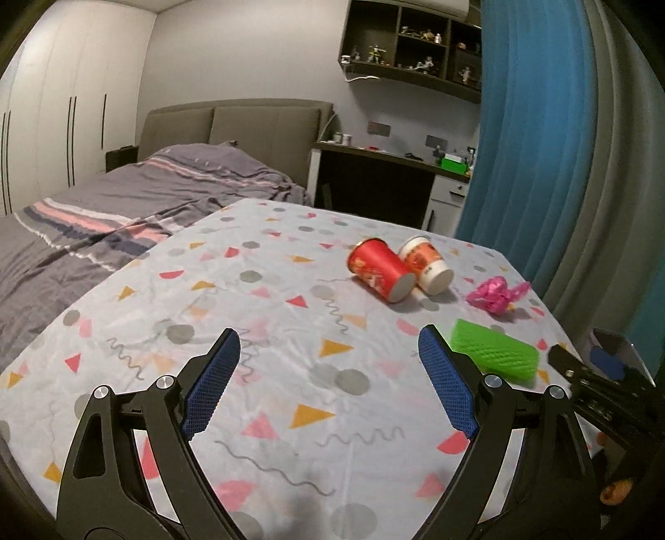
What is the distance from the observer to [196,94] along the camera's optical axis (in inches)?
68.05

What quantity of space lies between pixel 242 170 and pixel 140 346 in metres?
1.504

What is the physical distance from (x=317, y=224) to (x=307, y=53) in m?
1.817

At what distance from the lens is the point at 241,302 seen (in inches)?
11.37

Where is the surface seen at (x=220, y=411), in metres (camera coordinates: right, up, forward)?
(-0.086, -0.116, 0.163)

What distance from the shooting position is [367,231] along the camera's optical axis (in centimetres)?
56.9

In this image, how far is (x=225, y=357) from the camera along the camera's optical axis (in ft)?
0.303

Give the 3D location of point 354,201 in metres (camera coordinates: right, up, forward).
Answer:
(0.172, 0.431, 1.687)

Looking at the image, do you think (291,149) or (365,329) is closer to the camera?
(365,329)

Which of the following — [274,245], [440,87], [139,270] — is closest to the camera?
[139,270]

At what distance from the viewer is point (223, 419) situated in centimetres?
15.7

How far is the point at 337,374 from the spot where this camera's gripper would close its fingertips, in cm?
11.1

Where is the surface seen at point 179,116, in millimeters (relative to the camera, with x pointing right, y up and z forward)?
(-1333, 1326, 1683)

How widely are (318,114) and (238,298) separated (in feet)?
5.526

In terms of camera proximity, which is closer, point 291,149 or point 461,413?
point 461,413

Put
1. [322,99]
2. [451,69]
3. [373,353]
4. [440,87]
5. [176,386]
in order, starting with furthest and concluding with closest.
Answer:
[322,99], [440,87], [451,69], [373,353], [176,386]

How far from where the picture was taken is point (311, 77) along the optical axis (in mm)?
1567

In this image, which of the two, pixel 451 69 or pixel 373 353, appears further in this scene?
pixel 451 69

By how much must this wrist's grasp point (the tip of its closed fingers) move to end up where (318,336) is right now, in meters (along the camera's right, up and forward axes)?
(-0.010, -0.040, 0.131)

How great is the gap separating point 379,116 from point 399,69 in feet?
1.455

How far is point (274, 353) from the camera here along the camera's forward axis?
230 millimetres

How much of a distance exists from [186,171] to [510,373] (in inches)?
70.64

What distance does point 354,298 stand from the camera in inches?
13.04

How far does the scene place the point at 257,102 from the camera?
1.650m

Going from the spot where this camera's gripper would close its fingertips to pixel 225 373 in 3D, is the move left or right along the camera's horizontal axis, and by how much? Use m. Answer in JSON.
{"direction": "left", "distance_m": 0.042}

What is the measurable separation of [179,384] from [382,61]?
2.005m

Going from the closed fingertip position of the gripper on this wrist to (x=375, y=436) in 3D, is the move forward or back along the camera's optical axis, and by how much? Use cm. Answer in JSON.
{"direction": "forward", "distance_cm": 3.4}
